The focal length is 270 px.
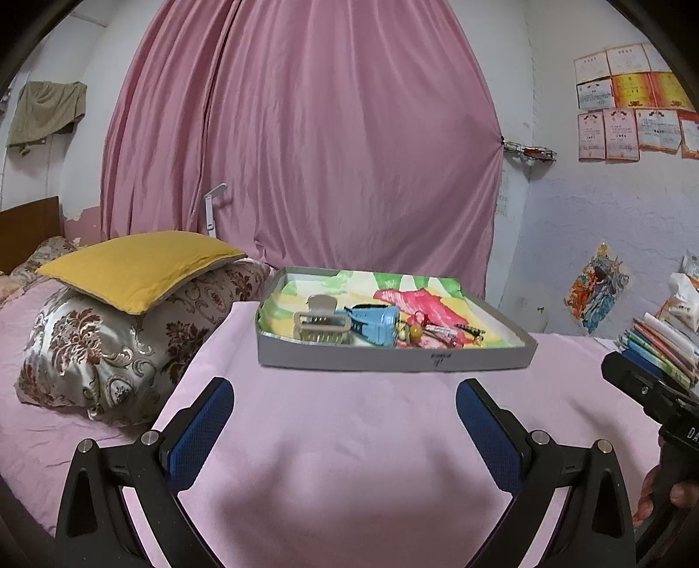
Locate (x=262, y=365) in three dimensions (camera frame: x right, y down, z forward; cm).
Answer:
(-8.1, 5.9, 24.9)

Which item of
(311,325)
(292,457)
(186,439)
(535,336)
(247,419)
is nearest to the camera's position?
(186,439)

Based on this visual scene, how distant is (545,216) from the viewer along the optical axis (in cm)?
110.2

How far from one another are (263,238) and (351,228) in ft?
1.54

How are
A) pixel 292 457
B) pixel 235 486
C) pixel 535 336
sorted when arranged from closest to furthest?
1. pixel 235 486
2. pixel 292 457
3. pixel 535 336

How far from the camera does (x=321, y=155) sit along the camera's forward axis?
1.15 m

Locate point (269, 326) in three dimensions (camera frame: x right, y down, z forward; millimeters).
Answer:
(-84, 24, 290)

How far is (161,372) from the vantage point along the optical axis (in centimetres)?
42.6

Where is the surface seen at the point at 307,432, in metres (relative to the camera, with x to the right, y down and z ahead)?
(-0.028, 0.095, 0.182)

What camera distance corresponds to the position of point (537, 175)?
112.9 cm

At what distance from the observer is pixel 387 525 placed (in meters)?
0.12

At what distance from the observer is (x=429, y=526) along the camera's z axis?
0.383 feet

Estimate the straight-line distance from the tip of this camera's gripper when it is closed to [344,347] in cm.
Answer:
11.0

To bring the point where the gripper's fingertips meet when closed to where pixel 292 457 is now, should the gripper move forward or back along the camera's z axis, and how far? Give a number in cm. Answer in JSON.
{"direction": "forward", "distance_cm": 2.8}

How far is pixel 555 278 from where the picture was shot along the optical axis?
40.87 inches

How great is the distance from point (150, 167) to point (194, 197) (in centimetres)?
43.9

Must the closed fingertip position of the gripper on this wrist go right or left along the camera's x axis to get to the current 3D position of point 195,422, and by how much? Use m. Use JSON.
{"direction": "left", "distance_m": 0.051}

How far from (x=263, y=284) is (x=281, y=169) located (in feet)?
1.94

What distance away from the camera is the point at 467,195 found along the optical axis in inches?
48.67

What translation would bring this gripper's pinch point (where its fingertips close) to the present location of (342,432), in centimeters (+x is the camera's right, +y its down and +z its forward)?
(-0.2, 6.2, 5.6)

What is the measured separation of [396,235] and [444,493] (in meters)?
1.27

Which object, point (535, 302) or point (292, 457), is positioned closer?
point (292, 457)

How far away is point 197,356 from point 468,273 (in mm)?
1459

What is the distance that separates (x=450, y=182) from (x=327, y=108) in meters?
0.72

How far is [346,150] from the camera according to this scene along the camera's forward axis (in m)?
1.13

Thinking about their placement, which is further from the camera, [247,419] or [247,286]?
[247,286]

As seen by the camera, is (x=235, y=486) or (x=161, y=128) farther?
(x=161, y=128)
